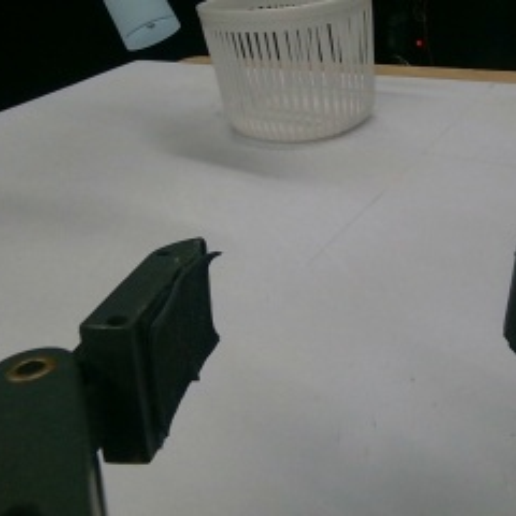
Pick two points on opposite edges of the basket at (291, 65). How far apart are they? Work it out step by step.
Physical span ≈ 11.7 cm
Opposite edges: (216, 72), (373, 72)
Span in the image = 373 - 216 = 157 px
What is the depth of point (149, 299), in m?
0.07
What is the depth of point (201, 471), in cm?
15.2
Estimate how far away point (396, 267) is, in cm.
22.0
